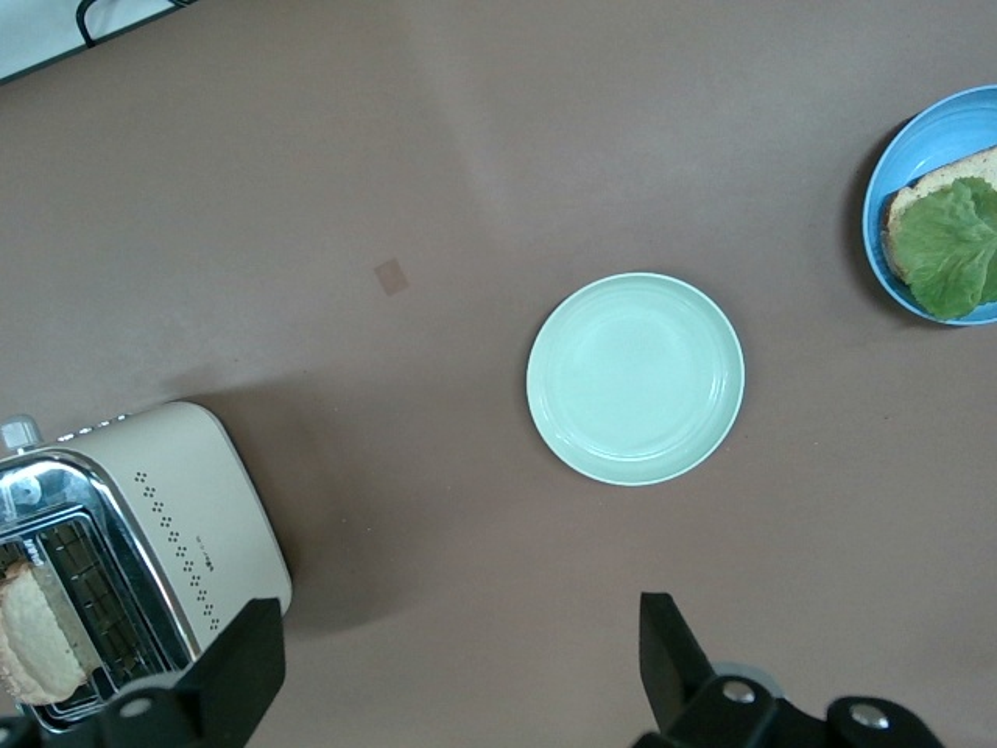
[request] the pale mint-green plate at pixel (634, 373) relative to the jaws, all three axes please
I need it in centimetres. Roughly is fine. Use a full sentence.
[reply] In the end effector's own frame, reaching the pale mint-green plate at pixel (634, 373) takes a move of 13 cm to the right, 3 cm up and 41 cm forward.
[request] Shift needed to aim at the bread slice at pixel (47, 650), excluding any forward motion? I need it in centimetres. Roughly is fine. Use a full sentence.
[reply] In the wrist camera view, aligning the jaws with the bread slice at pixel (47, 650) takes a move of 32 cm to the left and 15 cm down.
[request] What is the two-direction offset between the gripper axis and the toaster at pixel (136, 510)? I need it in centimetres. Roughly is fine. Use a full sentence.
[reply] The alignment correction needed for the toaster at pixel (136, 510) in the tool frame is 26 cm to the left and 6 cm down.
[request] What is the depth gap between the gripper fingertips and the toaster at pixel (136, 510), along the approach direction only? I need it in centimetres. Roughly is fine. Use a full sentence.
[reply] Counting only the direction the gripper points, the toaster at pixel (136, 510) is ahead of the jaw tips by 27 cm.
